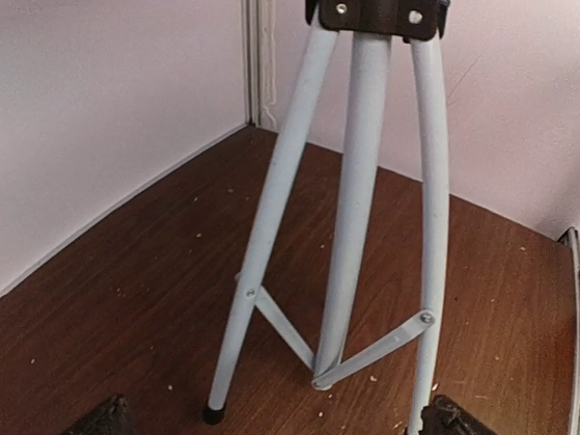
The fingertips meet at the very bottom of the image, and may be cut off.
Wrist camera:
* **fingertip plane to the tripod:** 8.8 centimetres
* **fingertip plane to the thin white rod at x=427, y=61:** 9.0 centimetres
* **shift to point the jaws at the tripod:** right 4.3 centimetres; up 12.5 centimetres
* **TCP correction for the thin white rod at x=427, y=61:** right 6.6 centimetres; up 10.4 centimetres
